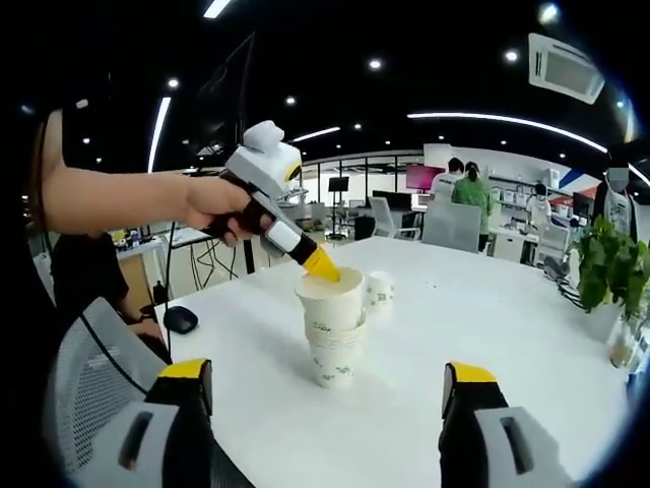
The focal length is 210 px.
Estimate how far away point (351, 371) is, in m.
0.242
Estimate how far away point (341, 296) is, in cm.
19.5
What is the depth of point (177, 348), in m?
0.303
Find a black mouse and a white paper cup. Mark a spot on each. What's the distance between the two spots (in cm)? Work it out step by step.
Black mouse: at (181, 320), depth: about 35.6 cm
White paper cup: at (332, 305), depth: about 19.7 cm
Gap in the image plane: about 31.3 cm
Depth gap = 35.6 - 19.7 = 15.9 cm
Distance = sqrt(gap in the image plane^2 + depth gap^2) = sqrt(31.3^2 + 15.9^2) = 35.1 cm
